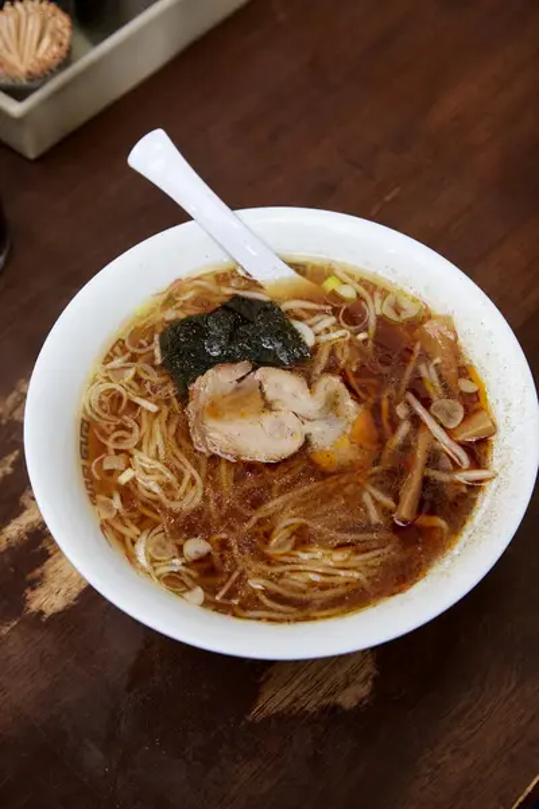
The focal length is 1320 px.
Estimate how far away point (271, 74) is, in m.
0.684
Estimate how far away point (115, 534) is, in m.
0.506
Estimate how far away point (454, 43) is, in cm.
70.3
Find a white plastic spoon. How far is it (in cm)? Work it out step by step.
Location: (206, 208)
Edge pixels: (139, 142), (318, 293)
Apparent size = sqrt((318 - 139)**2 + (293 - 142)**2) = 234 px
True size ~ 10.0 cm
Depth = focal length * true size / apparent size = 1320 * 10.0 / 234 = 56.4 cm
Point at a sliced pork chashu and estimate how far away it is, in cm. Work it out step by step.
Location: (266, 413)
Edge pixels: (187, 413), (357, 413)
Apparent size = 357 - 187 = 170 px
True size ~ 6.8 cm
Depth = focal length * true size / apparent size = 1320 * 6.8 / 170 = 52.8 cm
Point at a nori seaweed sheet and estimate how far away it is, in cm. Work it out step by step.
Location: (231, 340)
Edge pixels: (162, 351), (295, 329)
Apparent size = sqrt((295 - 162)**2 + (351 - 329)**2) = 135 px
True size ~ 5.6 cm
Depth = focal length * true size / apparent size = 1320 * 5.6 / 135 = 54.8 cm
